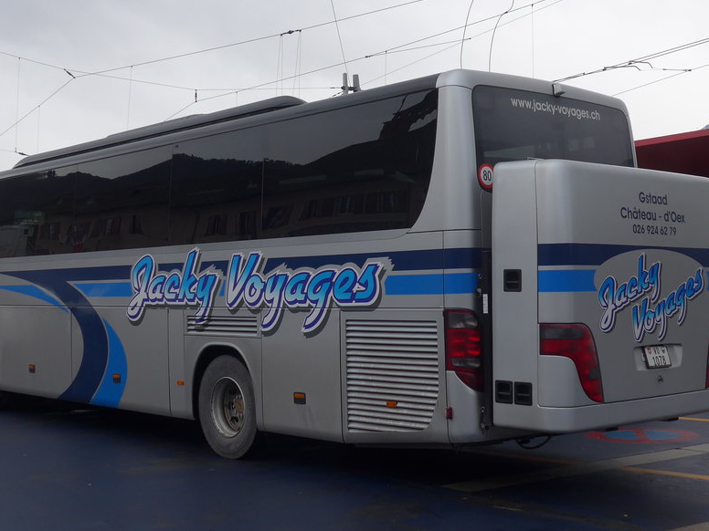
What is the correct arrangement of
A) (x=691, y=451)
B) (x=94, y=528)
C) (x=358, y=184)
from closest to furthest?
(x=94, y=528), (x=358, y=184), (x=691, y=451)

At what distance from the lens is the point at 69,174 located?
40.7 ft

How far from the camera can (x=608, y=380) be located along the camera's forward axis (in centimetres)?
746

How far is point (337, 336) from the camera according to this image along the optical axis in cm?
860

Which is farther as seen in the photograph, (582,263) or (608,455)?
(608,455)

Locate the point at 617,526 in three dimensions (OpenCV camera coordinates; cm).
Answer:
(184, 183, 702)

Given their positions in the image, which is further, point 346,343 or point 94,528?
point 346,343

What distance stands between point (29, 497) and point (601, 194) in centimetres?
518

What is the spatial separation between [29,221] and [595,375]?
8.51m

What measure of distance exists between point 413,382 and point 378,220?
4.52ft

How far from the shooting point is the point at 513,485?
851 cm

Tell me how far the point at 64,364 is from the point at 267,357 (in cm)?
412

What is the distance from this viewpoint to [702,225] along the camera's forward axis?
8.49 m

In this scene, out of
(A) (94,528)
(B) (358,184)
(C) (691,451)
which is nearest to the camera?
(A) (94,528)

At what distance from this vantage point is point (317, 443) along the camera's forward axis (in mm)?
10986

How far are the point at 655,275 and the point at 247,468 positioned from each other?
414 centimetres

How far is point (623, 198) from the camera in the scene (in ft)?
25.3

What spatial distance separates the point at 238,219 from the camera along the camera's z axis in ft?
31.9

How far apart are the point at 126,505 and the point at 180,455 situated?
241 centimetres

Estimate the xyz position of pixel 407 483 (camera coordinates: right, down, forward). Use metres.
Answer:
(0.46, 1.88, 8.66)

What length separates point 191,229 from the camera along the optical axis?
33.9 feet

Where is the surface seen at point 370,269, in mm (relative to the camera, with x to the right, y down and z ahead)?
(134, 33, 8273)
